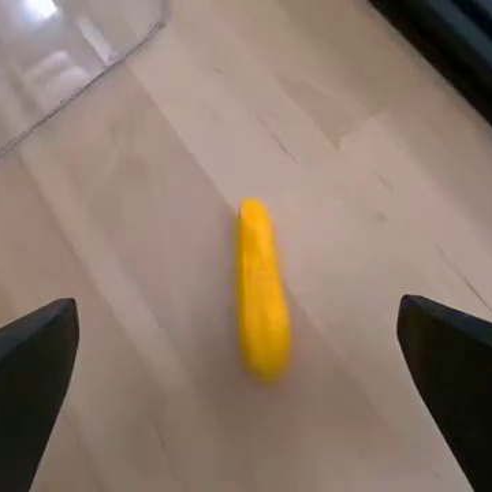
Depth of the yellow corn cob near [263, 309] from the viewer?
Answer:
About 151 mm
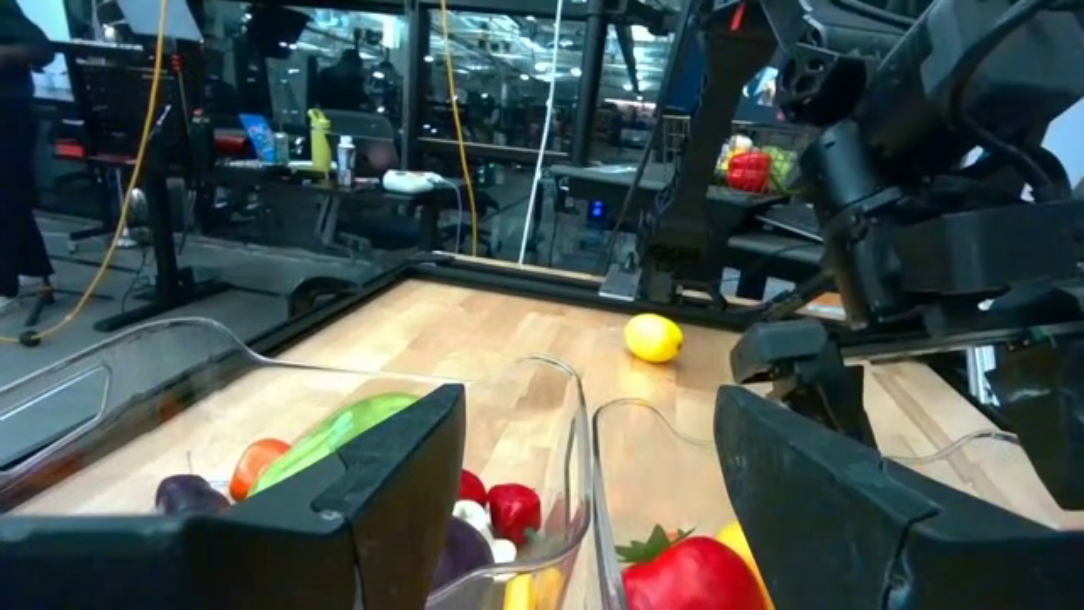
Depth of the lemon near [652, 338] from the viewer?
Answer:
About 583 mm
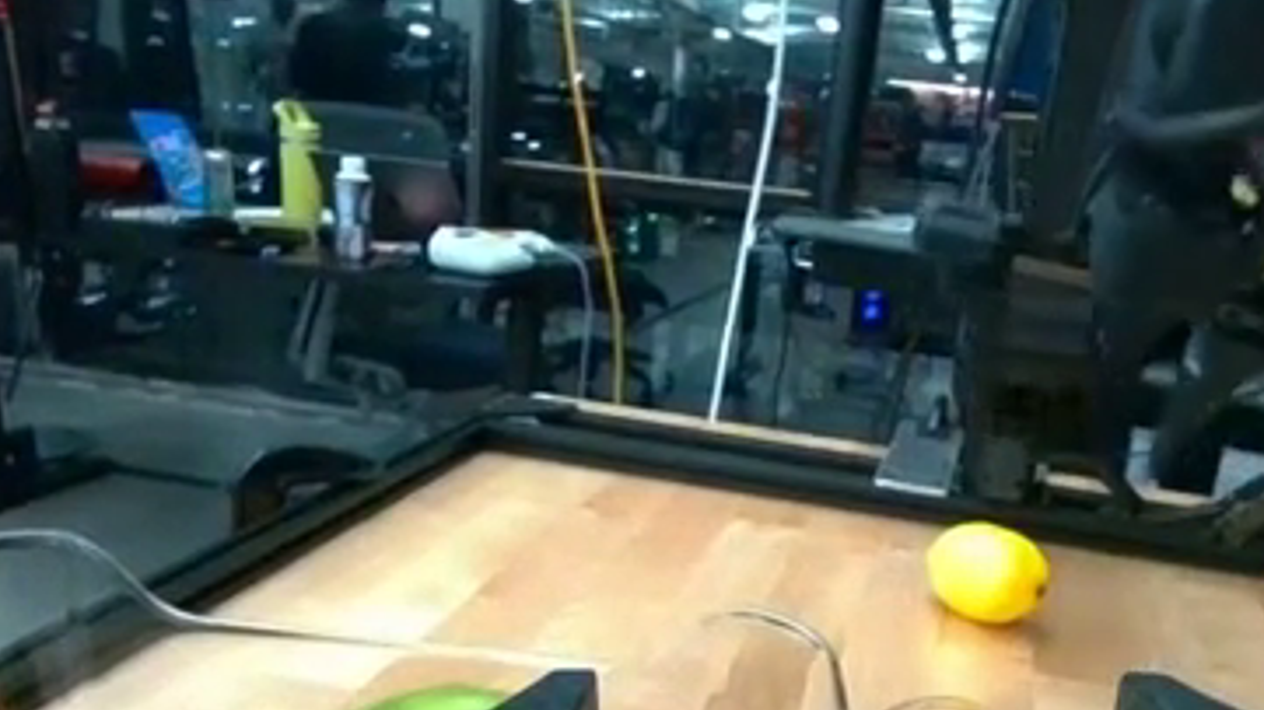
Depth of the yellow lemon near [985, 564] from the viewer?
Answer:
About 584 mm
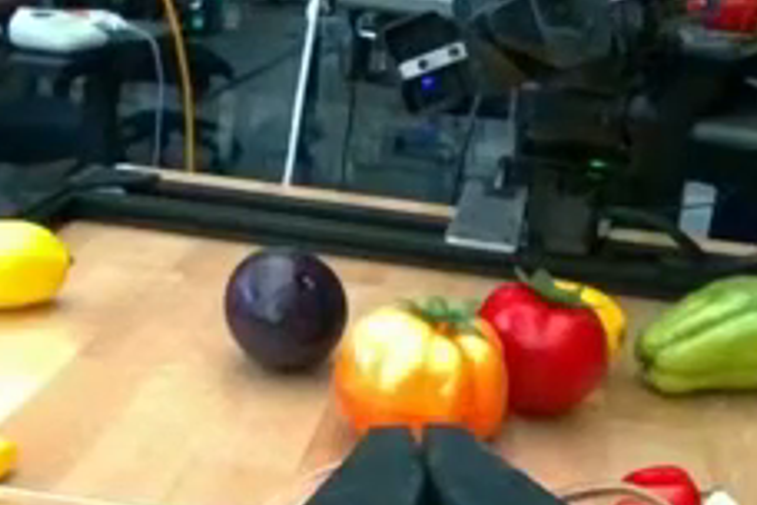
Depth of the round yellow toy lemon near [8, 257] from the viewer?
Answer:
About 602 mm
